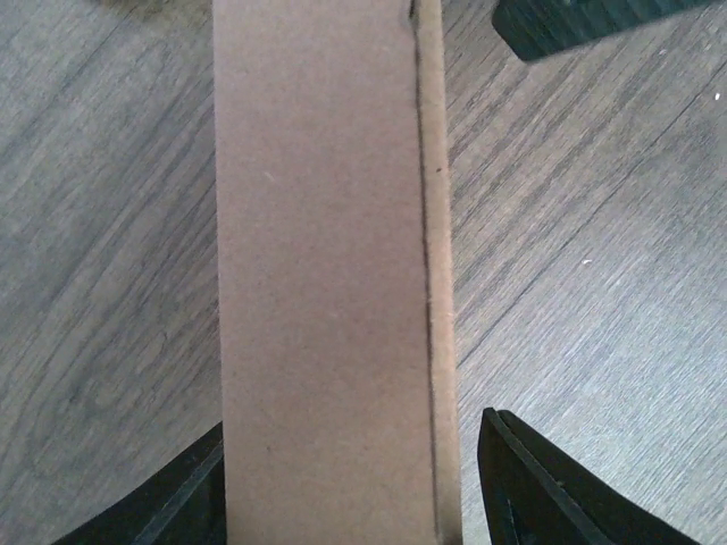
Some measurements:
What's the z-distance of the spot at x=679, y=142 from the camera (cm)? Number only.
17.8
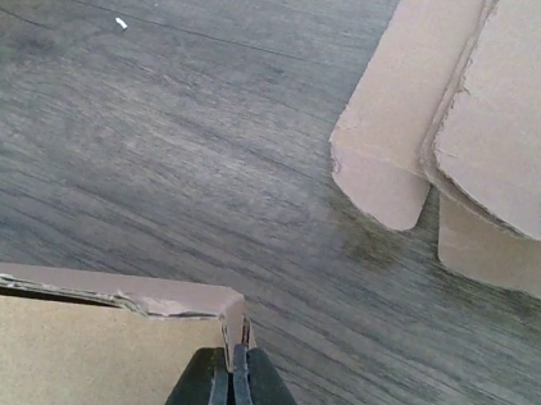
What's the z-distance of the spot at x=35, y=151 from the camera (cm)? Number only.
29.2
